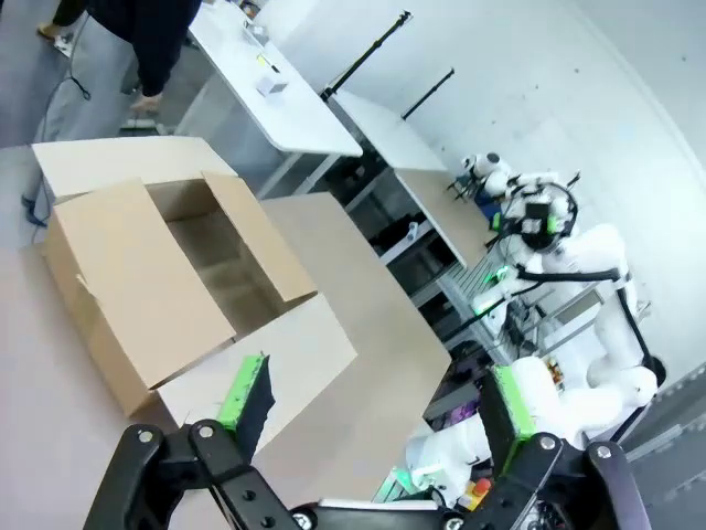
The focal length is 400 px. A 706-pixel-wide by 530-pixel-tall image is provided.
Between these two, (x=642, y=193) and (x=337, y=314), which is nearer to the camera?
(x=337, y=314)

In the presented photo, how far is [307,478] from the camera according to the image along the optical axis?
0.544 m

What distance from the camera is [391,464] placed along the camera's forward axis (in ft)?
2.240

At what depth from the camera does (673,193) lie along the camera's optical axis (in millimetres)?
2531

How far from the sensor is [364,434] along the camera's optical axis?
2.245ft

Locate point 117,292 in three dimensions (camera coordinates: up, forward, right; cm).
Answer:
(-2.3, 38.8, -26.0)

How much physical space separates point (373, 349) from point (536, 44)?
3.199 m

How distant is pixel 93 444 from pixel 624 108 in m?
3.710

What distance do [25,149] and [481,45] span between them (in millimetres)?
3365

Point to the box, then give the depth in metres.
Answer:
[120, 298], 0.387 metres

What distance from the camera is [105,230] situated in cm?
40.6

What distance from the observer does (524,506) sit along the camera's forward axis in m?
0.070

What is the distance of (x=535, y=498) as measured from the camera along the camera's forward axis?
0.252 feet

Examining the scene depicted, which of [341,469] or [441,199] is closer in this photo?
[341,469]

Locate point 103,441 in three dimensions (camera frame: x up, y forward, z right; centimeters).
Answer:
(-19.7, 37.0, -29.0)

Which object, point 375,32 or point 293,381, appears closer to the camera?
point 293,381

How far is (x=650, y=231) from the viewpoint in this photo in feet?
8.838

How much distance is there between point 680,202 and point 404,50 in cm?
256.0
